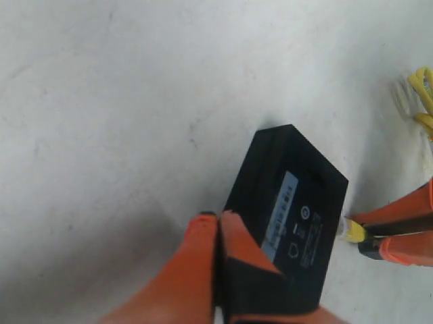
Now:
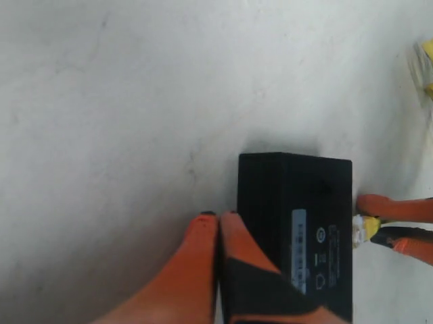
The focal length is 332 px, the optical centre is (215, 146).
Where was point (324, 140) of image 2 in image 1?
[315, 117]
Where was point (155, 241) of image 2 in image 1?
[163, 197]
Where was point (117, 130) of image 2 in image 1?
[127, 103]
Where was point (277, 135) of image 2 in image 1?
[269, 112]
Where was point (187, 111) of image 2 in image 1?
[186, 89]
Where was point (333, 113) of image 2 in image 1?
[323, 94]
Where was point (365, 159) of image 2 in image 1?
[357, 137]
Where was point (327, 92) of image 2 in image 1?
[316, 74]
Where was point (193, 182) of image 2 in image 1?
[194, 149]
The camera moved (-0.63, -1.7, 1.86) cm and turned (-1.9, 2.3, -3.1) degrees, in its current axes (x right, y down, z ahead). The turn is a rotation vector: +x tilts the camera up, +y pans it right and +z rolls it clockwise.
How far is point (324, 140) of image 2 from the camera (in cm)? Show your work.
Match in image 1: (315, 117)
Lens distortion: small
Without the rotation = (315, 117) rotated by (1.9, -2.3, 3.1) degrees = (303, 111)
Parallax in y = 111 − 140 = -29 px
Pixels from centre = 111 − 146 = -35 px
Depth = (focal length × move down − pixels from centre × move ahead) / parallax = (332 × (-1.7) − (-35) × 1.86) / (-29) = (-564.4 − (-65.1)) / (-29) = -499.3 / (-29) = 17.2 cm
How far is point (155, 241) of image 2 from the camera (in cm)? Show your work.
Match in image 1: (163, 197)
Lens distortion: small
Without the rotation = (163, 197) rotated by (1.9, -2.3, 3.1) degrees = (147, 183)
Parallax in y = 183 − 241 = -58 px
Pixels from centre = 183 − 146 = 37 px
Depth = (focal length × move down − pixels from centre × move ahead) / parallax = (332 × (-1.7) − 37 × 1.86) / (-58) = (-564.4 − 68.82) / (-58) = -633.22 / (-58) = 10.9 cm
